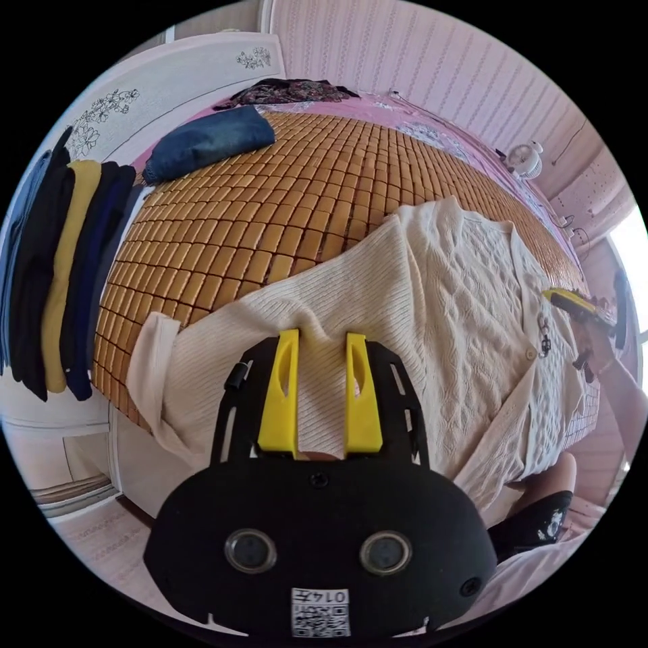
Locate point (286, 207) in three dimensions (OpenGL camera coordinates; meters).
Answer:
(-0.060, 0.191, -0.255)

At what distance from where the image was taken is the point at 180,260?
224mm

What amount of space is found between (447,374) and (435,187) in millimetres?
417

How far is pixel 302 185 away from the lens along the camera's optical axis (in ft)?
0.907

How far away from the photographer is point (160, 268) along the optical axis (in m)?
0.217

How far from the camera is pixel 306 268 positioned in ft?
0.759

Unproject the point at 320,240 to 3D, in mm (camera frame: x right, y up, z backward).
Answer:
(-6, 123, -243)

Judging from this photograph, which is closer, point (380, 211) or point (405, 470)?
point (405, 470)

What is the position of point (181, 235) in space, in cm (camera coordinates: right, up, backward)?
(-23.8, 15.8, -23.6)

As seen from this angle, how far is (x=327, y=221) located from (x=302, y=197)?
2.93 inches

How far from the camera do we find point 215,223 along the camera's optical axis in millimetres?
243

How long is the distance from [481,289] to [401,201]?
0.692ft

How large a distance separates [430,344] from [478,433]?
15.2 cm

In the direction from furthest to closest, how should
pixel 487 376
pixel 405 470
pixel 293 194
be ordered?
pixel 293 194 > pixel 487 376 > pixel 405 470

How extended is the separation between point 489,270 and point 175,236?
54.2cm

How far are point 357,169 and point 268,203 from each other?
8.08 inches

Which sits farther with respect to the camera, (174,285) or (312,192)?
(312,192)

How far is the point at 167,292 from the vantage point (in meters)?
0.211

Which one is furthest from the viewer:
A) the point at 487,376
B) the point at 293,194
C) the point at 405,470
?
the point at 293,194

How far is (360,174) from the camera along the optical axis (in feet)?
0.994

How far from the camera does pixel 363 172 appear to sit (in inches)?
11.88

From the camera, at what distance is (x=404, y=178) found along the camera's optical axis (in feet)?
1.030

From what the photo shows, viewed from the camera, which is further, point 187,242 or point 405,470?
point 187,242
